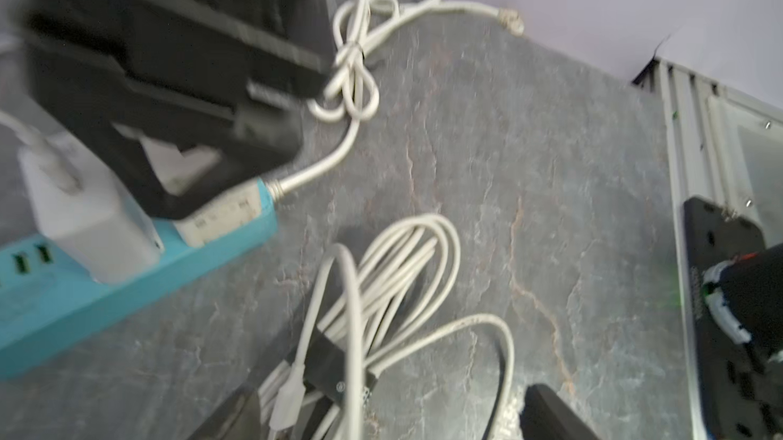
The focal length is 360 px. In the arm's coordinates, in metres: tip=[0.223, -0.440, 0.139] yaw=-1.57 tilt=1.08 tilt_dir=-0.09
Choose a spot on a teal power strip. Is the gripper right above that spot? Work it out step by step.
Teal power strip: pixel (20, 302)
Where the gripper would land: (349, 435)
Gap right in the image: about -0.160 m
Gap up in the image: about 0.048 m
Image right, in the arm's axes = (cos(yaw), sin(yaw)) = (cos(-1.57), sin(-1.57)) = (0.001, -1.000)
Image up, in the arm's axes = (-sin(yaw), cos(yaw)) = (1.000, 0.001)
Move = gap right * image right + gap up * image up = -0.160 * (0.001, -1.000) + 0.048 * (1.000, 0.001) = (0.048, 0.160) m
Target = tip + move = (0.223, -0.440) + (0.048, 0.160) = (0.271, -0.280) m
Length of the move = sqrt(0.048^2 + 0.160^2) = 0.167 m
Lined up (within 0.02 m)? 0.167 >= 0.02, so no
